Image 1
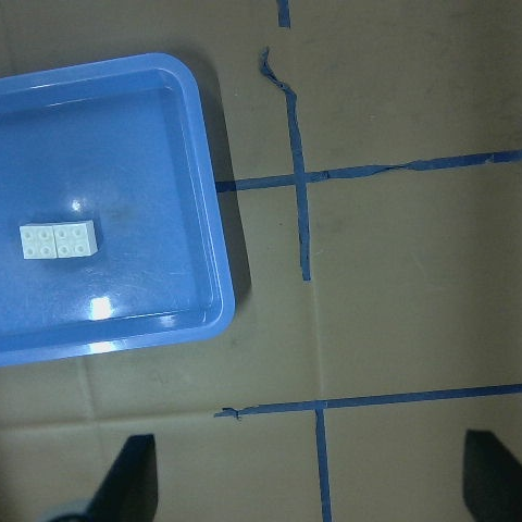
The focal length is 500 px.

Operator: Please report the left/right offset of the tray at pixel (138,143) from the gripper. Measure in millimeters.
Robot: 137 millimeters left, roughly.
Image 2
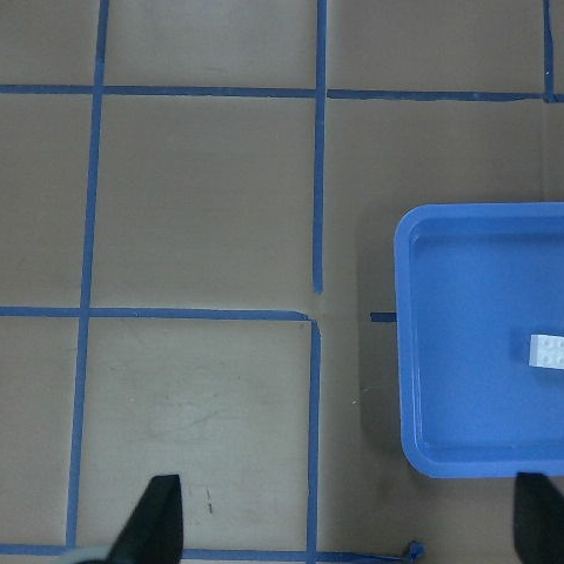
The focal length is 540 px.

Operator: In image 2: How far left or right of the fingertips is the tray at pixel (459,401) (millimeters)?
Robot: Roughly 140 millimeters right for the tray at pixel (459,401).
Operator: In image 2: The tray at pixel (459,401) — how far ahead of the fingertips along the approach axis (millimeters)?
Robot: That'd be 383 millimeters.
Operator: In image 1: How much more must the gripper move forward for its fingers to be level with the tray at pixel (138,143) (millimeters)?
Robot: Something like 329 millimeters.
